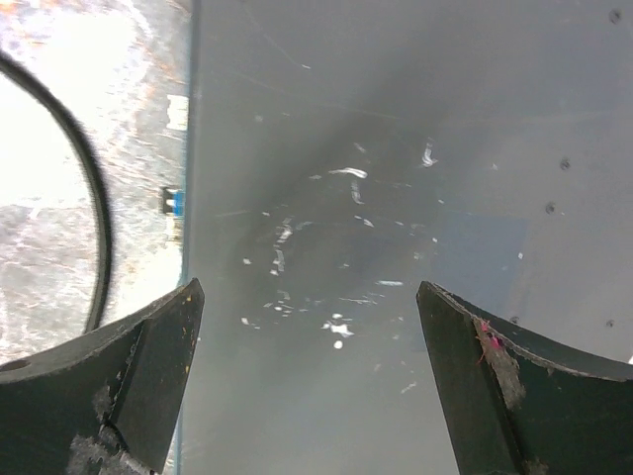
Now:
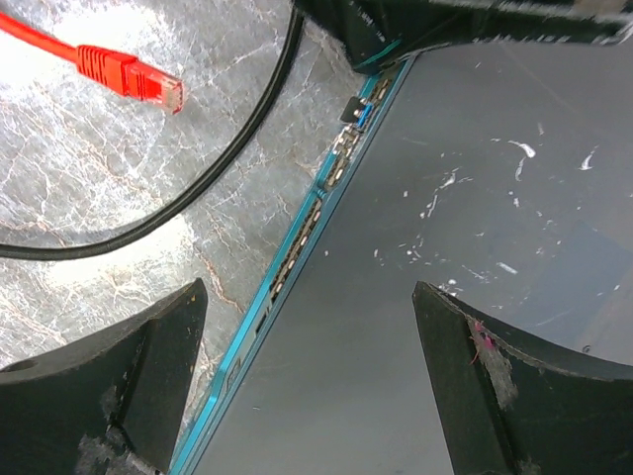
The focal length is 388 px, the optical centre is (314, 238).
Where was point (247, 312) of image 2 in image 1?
hidden
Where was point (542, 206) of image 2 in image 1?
[399, 215]
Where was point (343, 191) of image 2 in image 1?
hidden
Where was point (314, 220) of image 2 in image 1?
hidden
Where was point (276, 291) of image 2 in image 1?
hidden
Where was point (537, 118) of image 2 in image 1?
[347, 142]
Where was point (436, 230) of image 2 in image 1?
[297, 283]
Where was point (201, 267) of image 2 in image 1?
hidden
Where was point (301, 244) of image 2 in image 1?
hidden
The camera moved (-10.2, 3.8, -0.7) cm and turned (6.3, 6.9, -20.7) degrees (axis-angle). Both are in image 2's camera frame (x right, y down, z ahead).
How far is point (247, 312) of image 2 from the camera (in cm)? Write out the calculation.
In image 1: hidden, so can't triangulate
Estimated depth: about 23.0 cm
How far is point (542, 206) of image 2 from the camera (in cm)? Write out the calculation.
In image 1: (399, 215)
Lens distortion: small
Without the rotation = (399, 215) rotated by (-6.3, -6.9, 20.7) degrees = (347, 280)
Parallax in x = 347 - 542 = -195 px
Pixels from centre = 347 - 314 = 33 px
Depth = (focal length * move right - pixels from centre * move ahead) / parallax = (388 * (-10.2) - 33 * (-0.7)) / (-195) = (-3957.6 - (-23.1)) / (-195) = -3934.5 / (-195) = 20.2 cm
